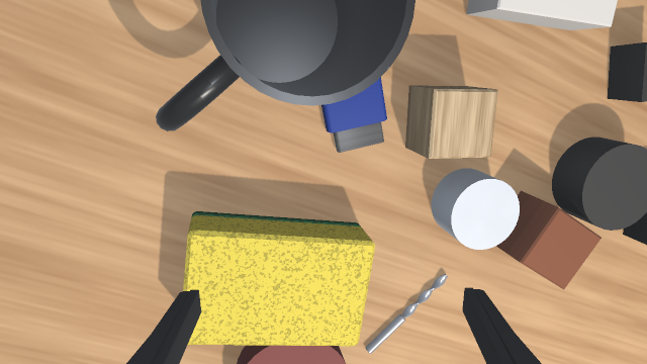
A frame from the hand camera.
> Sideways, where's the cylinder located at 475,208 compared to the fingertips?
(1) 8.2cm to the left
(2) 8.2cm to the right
2
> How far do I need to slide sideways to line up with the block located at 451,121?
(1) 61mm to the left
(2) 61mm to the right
2
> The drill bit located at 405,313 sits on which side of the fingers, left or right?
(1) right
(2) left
1
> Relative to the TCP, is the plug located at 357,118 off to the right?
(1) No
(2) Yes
2
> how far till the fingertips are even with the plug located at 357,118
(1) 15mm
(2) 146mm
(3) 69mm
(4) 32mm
2
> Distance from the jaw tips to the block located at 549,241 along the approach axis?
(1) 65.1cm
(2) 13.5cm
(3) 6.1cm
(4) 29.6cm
2
